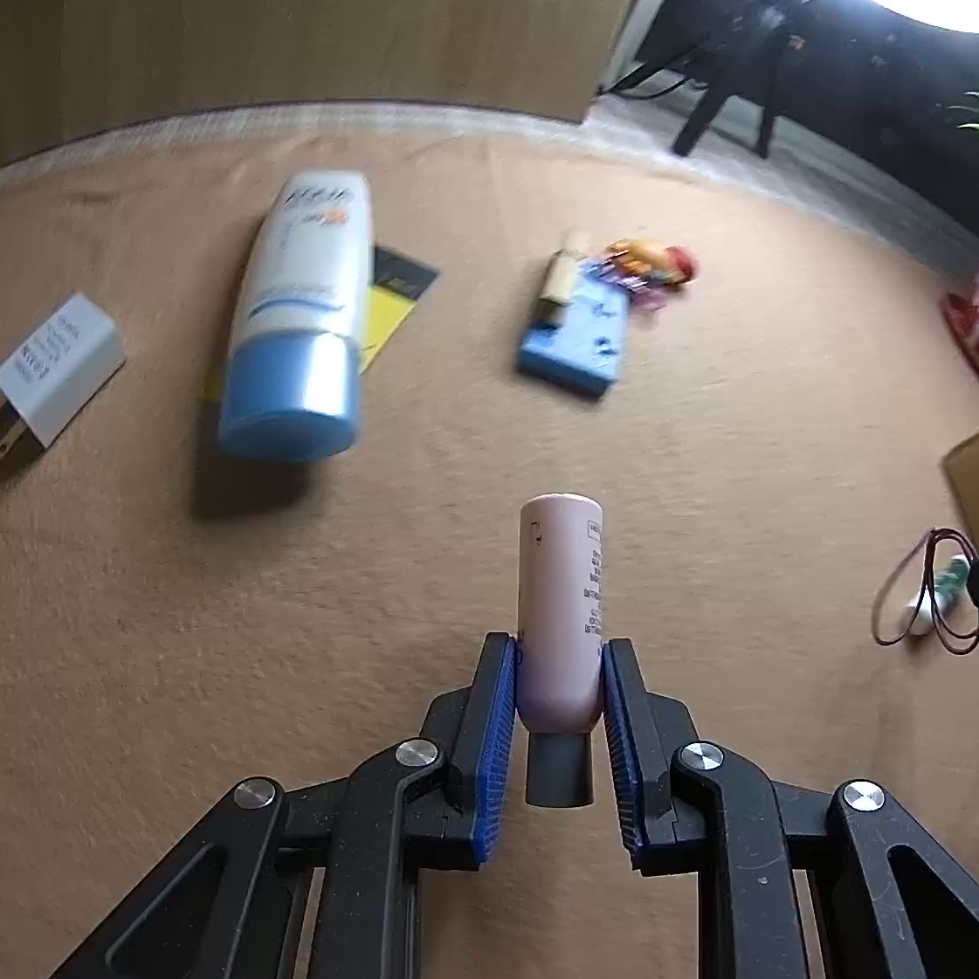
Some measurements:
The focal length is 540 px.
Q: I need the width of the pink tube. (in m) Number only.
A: 0.018
